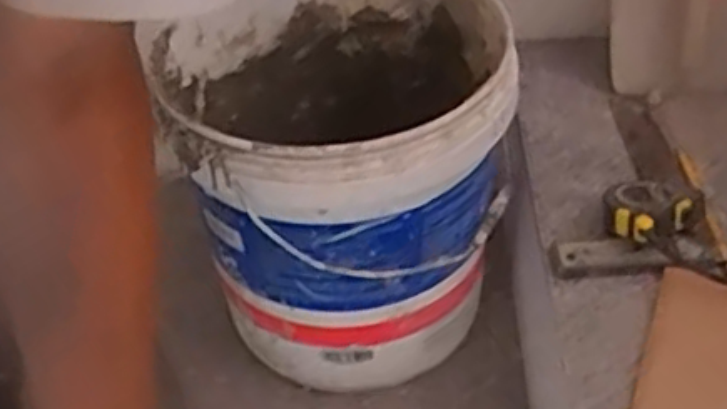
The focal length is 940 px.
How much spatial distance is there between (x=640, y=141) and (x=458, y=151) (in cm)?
23.6

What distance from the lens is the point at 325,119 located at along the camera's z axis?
1.016 metres

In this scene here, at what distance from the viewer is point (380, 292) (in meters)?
0.793

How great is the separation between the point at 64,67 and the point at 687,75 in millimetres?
716

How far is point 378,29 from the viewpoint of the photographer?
94.6cm

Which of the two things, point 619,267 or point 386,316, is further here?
point 386,316

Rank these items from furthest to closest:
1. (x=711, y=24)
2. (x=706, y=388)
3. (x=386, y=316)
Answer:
(x=711, y=24) → (x=386, y=316) → (x=706, y=388)

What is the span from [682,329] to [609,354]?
6.1 cm

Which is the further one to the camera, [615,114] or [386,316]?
[615,114]

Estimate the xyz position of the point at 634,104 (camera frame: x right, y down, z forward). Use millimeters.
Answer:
(256, -95, 904)

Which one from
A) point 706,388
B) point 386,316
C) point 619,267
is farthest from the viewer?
point 386,316

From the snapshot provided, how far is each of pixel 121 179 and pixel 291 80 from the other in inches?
25.23

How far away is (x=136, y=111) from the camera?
39.6 centimetres

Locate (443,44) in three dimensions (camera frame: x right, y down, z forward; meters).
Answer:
(0.078, -0.157, 0.923)

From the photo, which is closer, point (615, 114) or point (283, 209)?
point (283, 209)

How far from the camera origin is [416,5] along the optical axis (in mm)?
907

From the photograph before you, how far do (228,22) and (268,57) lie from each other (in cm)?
6.1

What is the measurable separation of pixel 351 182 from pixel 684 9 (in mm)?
413

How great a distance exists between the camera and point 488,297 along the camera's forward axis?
3.237 ft

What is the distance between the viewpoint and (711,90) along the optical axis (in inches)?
36.70

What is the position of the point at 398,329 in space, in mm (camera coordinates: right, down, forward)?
(31, 112, 840)

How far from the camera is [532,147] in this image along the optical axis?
87.5 cm

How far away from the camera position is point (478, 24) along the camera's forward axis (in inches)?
32.95
